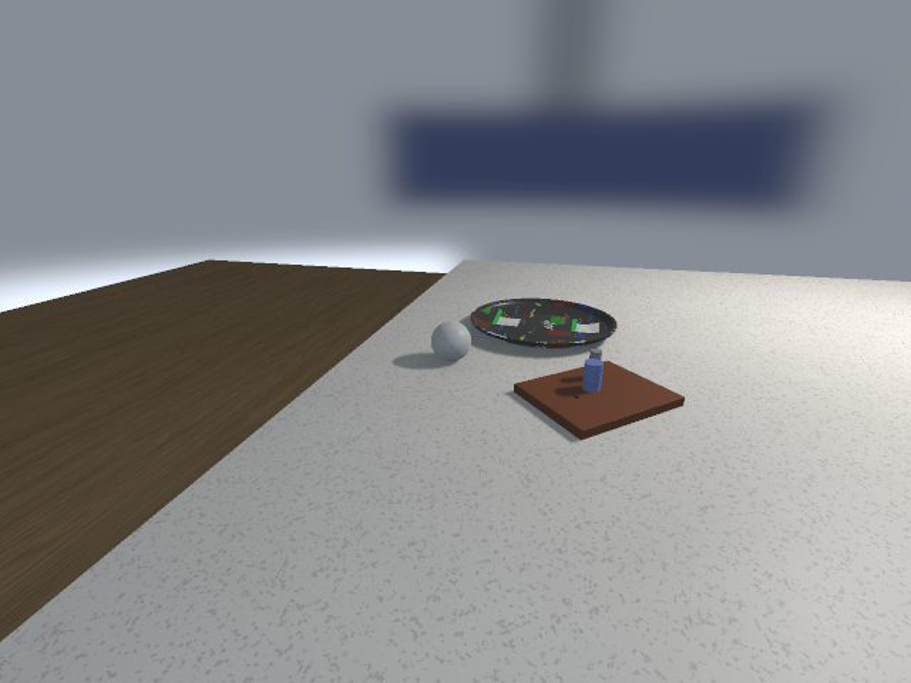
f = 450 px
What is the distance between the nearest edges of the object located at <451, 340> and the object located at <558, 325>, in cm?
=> 3.8 centimeters
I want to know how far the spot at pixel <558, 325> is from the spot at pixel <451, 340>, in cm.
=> 19.1 centimeters
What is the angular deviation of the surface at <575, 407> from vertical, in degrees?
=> 90°
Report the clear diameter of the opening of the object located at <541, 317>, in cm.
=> 17.5 centimeters
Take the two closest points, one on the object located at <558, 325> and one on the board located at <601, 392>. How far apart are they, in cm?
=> 3.7 centimeters
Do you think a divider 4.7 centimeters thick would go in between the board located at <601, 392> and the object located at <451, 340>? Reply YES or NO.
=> YES
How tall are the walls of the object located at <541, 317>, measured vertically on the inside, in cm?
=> 1.4 centimeters
